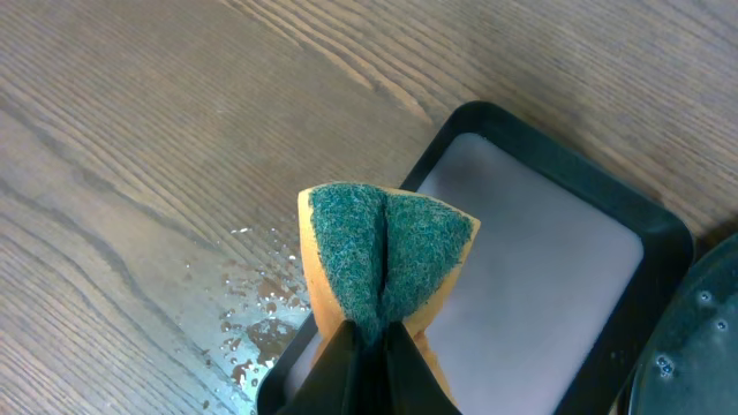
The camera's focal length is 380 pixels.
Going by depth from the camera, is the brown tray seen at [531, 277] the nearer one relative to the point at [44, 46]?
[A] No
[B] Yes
B
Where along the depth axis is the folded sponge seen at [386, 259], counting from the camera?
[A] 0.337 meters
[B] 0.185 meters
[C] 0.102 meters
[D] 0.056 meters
C
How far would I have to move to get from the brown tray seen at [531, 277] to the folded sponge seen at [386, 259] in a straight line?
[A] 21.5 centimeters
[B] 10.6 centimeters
A
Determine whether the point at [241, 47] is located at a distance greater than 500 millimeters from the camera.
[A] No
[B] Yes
A
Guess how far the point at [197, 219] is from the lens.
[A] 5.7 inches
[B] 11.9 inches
B
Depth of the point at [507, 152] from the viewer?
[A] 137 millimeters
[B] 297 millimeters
B
